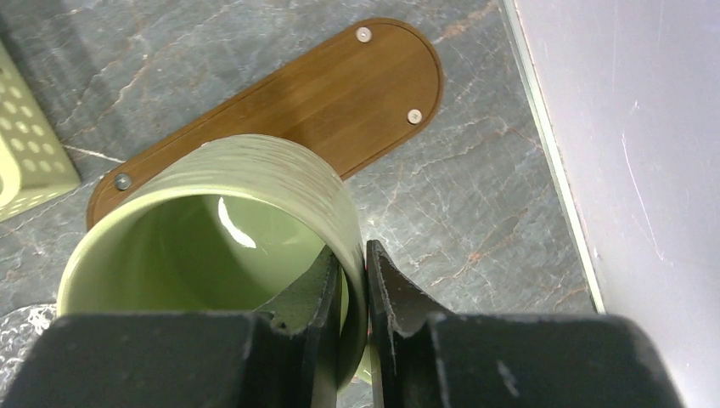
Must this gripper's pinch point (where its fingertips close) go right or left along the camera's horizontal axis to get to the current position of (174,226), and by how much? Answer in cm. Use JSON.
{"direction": "left", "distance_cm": 7.6}

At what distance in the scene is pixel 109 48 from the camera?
28.8 centimetres

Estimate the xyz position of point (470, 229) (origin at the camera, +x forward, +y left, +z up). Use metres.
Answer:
(0.346, -0.106, -0.023)

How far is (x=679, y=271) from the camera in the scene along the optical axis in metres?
0.318

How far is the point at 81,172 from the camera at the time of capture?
0.963 ft

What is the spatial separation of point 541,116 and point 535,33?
0.093 metres

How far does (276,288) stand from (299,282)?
9.0 centimetres

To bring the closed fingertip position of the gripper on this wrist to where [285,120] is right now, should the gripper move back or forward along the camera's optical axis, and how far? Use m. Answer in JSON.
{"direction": "forward", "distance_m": 0.138}

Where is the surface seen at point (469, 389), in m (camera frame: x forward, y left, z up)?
(0.030, -0.009, -0.015)

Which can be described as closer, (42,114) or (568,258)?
(42,114)

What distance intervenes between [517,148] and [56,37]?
39.7cm

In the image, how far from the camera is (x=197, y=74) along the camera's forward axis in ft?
0.982

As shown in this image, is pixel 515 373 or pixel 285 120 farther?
pixel 285 120

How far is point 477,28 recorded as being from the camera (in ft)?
1.083

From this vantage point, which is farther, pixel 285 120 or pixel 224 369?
pixel 285 120

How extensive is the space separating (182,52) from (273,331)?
1.049 feet

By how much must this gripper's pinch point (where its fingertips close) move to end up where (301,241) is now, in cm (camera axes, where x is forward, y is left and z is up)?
(2.8, 2.6, -0.1)

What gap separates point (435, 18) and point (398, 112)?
9.9 cm

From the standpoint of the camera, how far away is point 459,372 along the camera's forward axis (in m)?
0.031

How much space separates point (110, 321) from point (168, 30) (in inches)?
12.90

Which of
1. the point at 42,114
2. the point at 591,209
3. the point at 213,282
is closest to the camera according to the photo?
the point at 213,282

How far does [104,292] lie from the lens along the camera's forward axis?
12.0 centimetres

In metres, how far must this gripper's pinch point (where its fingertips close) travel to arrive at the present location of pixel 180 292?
0.079

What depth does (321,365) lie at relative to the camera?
69mm

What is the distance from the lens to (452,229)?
344mm

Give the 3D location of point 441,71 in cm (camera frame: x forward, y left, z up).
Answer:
(30.1, -6.8, 10.9)

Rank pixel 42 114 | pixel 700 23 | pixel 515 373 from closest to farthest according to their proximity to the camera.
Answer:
pixel 515 373
pixel 700 23
pixel 42 114
